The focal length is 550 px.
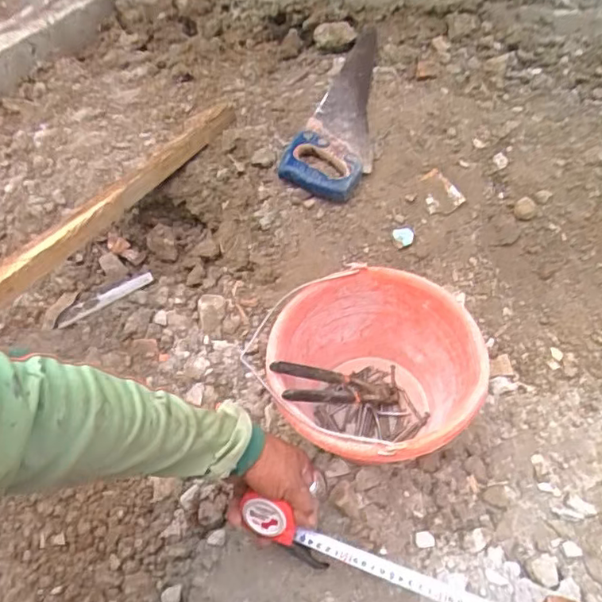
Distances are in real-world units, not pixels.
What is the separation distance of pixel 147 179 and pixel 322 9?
0.719 metres

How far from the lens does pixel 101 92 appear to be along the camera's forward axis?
3.465ft

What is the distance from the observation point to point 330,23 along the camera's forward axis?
3.986 feet

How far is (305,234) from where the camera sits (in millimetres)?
859

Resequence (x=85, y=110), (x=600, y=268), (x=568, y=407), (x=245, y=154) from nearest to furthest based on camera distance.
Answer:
(x=568, y=407)
(x=600, y=268)
(x=245, y=154)
(x=85, y=110)

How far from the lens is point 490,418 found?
738 mm

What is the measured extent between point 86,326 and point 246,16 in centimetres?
87.5

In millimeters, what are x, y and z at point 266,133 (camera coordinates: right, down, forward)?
(-60, -290, 950)

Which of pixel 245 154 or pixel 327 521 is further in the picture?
pixel 245 154

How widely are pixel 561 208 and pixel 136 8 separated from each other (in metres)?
0.999

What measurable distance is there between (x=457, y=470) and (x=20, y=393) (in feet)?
1.692

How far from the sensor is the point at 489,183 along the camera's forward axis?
87.8 centimetres

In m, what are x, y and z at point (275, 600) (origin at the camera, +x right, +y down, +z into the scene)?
(-0.027, 0.326, 0.600)

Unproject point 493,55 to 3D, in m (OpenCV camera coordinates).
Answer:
(0.381, -0.486, 1.089)

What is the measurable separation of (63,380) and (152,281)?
460 mm

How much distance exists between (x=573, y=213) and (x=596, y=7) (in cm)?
51.2

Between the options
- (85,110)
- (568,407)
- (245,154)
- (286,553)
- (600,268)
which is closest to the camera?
(286,553)

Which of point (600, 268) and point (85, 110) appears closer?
point (600, 268)

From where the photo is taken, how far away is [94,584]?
608 mm

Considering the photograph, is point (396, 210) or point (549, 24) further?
point (549, 24)

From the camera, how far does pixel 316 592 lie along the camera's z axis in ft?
1.968

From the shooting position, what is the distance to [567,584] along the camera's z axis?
0.593 metres

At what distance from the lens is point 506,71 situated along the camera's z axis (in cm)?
106.1
